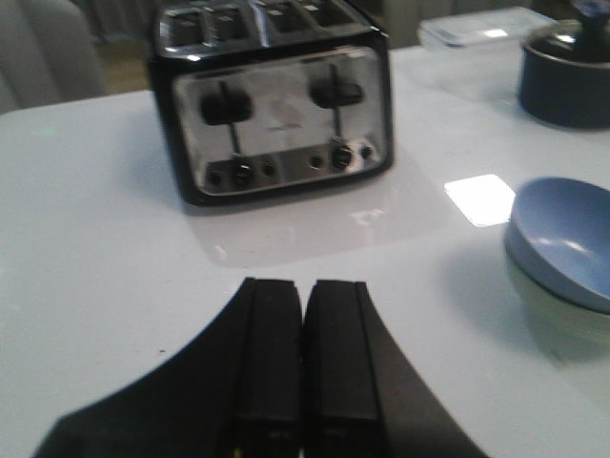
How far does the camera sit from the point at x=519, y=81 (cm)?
69.4 cm
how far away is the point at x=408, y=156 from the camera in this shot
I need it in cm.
61.6 cm
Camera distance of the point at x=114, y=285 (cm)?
45.9 cm
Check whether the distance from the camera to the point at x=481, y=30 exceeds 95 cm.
nope
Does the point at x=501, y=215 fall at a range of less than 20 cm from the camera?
nope
